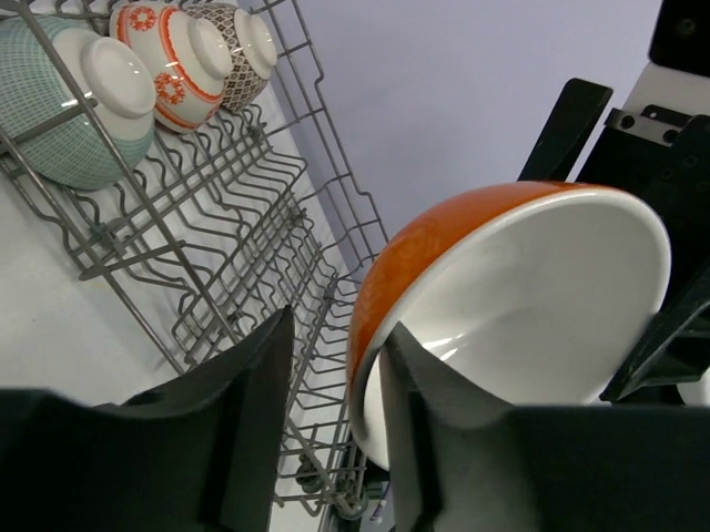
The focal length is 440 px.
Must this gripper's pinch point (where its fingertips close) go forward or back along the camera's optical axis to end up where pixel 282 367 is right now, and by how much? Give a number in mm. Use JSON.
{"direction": "back", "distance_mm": 22}

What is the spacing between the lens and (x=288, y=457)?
457 millimetres

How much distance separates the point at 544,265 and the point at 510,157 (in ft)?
1.820

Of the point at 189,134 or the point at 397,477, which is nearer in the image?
the point at 397,477

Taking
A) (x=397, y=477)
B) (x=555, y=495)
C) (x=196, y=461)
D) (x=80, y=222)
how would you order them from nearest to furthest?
(x=555, y=495), (x=196, y=461), (x=397, y=477), (x=80, y=222)

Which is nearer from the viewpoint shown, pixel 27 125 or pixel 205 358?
pixel 27 125

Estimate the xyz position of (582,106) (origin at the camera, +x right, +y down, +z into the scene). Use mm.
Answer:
(107, -75, 200)

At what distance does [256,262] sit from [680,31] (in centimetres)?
39.9

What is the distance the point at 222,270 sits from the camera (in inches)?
15.40

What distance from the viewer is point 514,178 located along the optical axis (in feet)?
2.198

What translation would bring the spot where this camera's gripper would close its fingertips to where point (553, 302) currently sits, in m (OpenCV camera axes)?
(0.081, -0.005, 0.013)

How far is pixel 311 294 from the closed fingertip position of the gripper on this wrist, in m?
0.451

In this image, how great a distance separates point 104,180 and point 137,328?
109 mm

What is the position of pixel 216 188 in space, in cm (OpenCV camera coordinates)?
(-14.1, -8.2, 44.8)

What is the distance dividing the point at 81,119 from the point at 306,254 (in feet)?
1.233

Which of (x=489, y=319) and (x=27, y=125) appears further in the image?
(x=27, y=125)

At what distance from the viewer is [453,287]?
6.49 inches

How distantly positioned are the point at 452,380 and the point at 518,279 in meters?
0.089

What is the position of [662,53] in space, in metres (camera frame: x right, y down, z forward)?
(0.143, -0.099, 0.198)

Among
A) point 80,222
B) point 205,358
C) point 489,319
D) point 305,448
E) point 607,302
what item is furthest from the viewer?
point 205,358

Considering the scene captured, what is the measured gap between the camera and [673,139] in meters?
0.198

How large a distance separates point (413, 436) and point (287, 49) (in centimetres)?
61.9

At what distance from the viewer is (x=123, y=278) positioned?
1.048 feet

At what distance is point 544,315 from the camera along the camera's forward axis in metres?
0.166

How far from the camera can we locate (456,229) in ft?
0.369

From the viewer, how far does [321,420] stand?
547mm

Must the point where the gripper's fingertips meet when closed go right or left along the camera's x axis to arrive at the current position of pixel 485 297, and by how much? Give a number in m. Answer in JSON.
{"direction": "right", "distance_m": 0.057}
